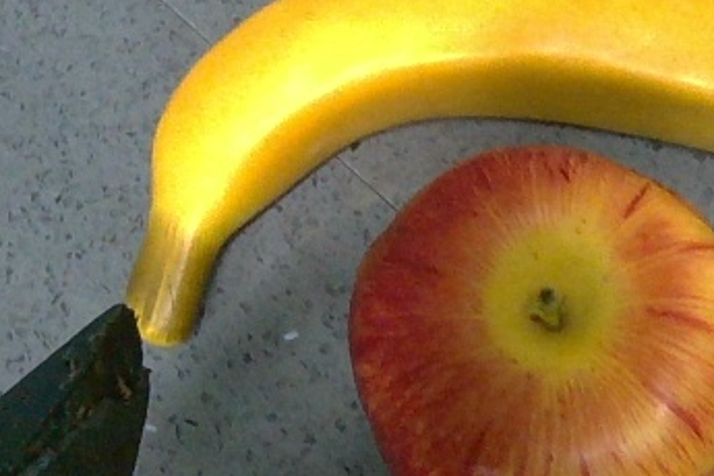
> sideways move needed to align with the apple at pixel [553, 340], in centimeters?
right by 1.4 cm
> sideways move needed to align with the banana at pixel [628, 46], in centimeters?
right by 4.2 cm
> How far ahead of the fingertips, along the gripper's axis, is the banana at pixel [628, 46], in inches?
3.6 in
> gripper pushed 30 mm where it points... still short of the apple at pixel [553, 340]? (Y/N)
N
